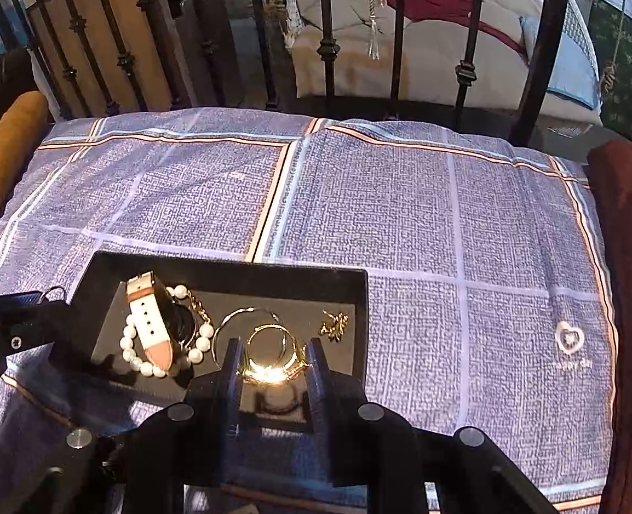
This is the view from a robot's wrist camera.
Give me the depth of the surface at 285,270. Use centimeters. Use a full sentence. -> Relative to the camera, the surface at 285,270 sits at a depth of 20.7 cm.
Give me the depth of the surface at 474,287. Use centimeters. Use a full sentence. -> Relative to the camera, the surface at 474,287 sits at a depth of 23.6 cm.
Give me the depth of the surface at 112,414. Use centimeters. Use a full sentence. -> Relative to the camera, the surface at 112,414 sits at a depth of 17.9 cm.
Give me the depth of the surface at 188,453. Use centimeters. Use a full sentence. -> Relative to the camera, the surface at 188,453 sits at a depth of 6.6 cm.
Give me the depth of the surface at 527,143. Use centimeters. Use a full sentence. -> Relative to the camera, the surface at 527,143 sits at a depth of 48.2 cm.
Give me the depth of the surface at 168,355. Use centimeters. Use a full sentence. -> Relative to the camera, the surface at 168,355 sits at a depth of 16.2 cm.
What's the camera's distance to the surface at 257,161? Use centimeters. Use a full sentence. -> The estimated depth of the surface at 257,161 from the camera is 31.4 cm.
